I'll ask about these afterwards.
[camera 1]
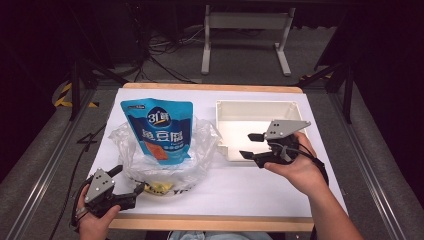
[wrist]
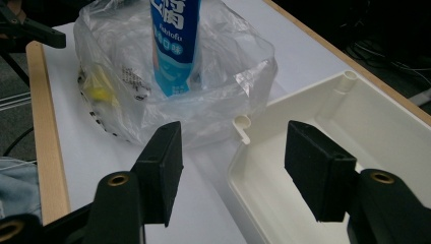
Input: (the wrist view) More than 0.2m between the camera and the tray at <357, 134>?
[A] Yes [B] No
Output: A
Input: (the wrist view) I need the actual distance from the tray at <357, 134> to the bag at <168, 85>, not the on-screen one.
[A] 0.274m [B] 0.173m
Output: A
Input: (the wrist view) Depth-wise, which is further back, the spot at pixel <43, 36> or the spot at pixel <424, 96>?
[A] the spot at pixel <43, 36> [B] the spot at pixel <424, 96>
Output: B
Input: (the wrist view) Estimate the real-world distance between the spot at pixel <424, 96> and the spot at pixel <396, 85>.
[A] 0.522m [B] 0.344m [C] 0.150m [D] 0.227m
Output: D
